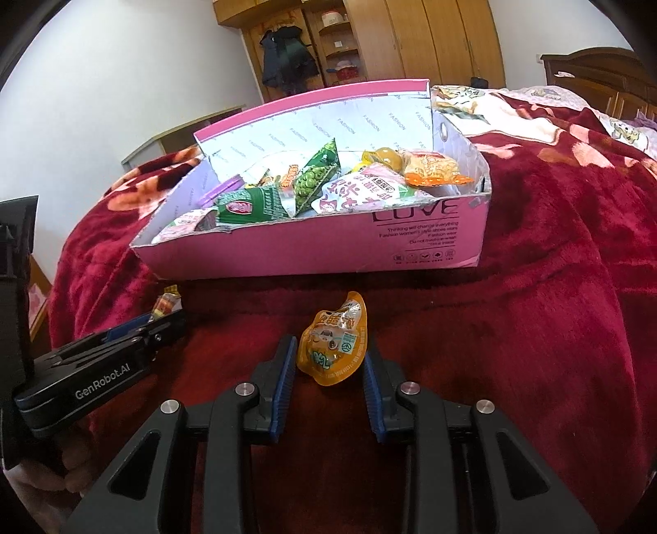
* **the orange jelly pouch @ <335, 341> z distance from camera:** 110 mm
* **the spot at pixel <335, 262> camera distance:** 150 mm
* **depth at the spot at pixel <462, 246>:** 128 mm
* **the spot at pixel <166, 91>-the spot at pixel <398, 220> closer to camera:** The spot at pixel <398, 220>
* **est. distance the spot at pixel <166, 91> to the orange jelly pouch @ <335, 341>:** 2357 mm
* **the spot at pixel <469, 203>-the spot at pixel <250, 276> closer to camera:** The spot at pixel <469, 203>
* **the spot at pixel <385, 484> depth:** 71 mm
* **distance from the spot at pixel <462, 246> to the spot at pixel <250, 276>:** 147 mm
